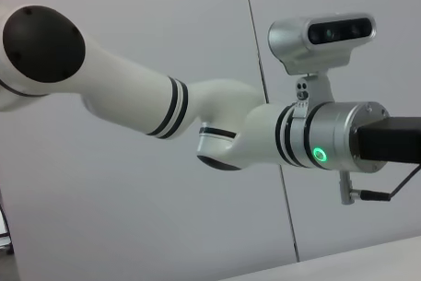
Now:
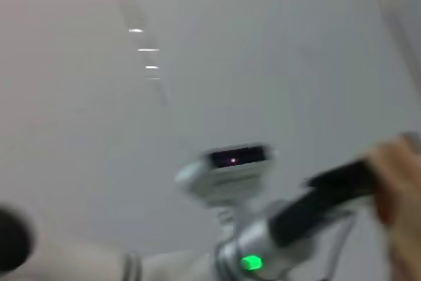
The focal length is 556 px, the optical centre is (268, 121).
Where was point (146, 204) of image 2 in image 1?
[195, 81]
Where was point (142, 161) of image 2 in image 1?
[196, 35]
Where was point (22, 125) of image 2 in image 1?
out of view
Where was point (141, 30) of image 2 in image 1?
out of view
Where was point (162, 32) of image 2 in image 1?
out of view
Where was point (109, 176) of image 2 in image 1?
[160, 45]
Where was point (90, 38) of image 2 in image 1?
out of view
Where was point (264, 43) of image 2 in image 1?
out of view
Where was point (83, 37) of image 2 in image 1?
out of view
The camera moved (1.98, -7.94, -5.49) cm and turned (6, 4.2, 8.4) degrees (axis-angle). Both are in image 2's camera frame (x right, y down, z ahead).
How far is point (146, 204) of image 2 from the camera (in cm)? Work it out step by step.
Same point in image 1: (195, 81)
Lens distortion: small
With the camera's turn undone = (195, 81) rotated by (-6, -4.2, -8.4) degrees = (152, 153)
Parallax in y = 153 - 204 = -51 px
Pixels from centre = 153 - 121 = 32 px
Depth = (focal length * move down - pixels from centre * move ahead) / parallax = (556 * (-7.94) - 32 * (-5.49)) / (-51) = (-4414.64 - (-175.68)) / (-51) = -4238.96 / (-51) = 83.1 cm
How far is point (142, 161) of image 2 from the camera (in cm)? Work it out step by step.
Same point in image 1: (196, 35)
Lens distortion: small
With the camera's turn undone = (196, 35) rotated by (-6, -4.2, -8.4) degrees = (147, 107)
Parallax in y = 107 - 161 = -54 px
Pixels from centre = 107 - 121 = -14 px
Depth = (focal length * move down - pixels from centre * move ahead) / parallax = (556 * (-7.94) - (-14) * (-5.49)) / (-54) = (-4414.64 - 76.86) / (-54) = -4491.5 / (-54) = 83.2 cm
